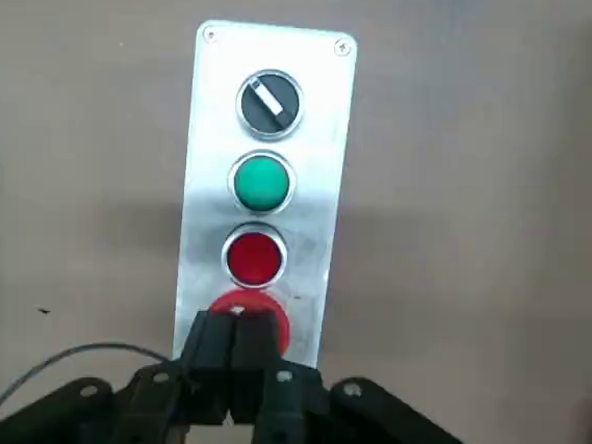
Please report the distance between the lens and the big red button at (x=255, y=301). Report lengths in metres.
0.175 metres.
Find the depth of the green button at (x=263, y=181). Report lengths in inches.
6.8 inches.
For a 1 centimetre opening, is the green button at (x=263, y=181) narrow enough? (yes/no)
No.
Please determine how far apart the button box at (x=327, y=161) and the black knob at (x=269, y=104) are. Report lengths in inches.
1.5 inches.
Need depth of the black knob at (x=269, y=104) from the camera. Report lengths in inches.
6.3 inches.
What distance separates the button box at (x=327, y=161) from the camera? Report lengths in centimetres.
18.1 centimetres.
